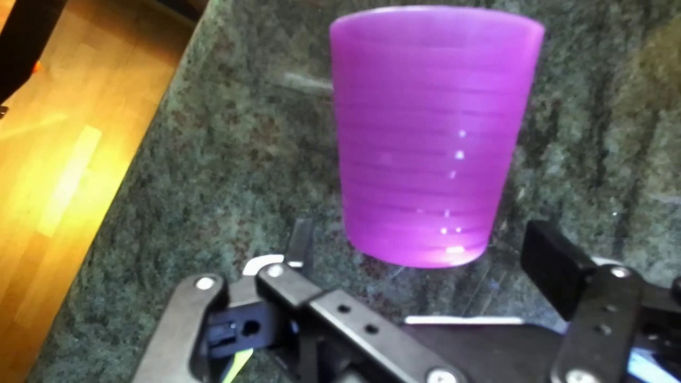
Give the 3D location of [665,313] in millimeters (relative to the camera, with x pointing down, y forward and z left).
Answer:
(34, 109, -90)

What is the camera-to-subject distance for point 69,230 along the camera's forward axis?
1.12 m

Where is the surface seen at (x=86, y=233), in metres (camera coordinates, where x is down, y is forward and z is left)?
(0.117, 1.126, 0.739)

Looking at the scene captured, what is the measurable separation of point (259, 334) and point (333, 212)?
0.276ft

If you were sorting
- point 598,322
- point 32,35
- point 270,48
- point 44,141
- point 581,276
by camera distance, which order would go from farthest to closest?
point 44,141
point 32,35
point 270,48
point 581,276
point 598,322

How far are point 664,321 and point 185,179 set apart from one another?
18.9 centimetres

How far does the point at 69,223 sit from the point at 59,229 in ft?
0.11

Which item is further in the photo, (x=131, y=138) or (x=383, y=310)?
(x=131, y=138)

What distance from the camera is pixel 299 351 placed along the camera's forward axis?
9.8cm

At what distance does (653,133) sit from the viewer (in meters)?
0.19

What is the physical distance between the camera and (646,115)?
0.19m

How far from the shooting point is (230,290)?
11.2 cm

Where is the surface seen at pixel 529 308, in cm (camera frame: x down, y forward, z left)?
(5.8, 19.6, -9.3)

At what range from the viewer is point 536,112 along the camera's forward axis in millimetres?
188

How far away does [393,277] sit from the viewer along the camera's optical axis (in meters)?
0.19

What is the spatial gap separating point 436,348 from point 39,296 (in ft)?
4.66

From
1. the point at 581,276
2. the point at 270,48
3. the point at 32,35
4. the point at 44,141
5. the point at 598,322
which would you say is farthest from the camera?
the point at 44,141

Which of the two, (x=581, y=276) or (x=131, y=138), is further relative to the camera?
(x=131, y=138)

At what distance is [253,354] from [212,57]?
0.15 m

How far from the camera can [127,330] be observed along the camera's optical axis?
0.637 ft

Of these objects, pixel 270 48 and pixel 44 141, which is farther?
pixel 44 141

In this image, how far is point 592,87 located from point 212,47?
0.600ft

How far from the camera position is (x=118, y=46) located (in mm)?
1077
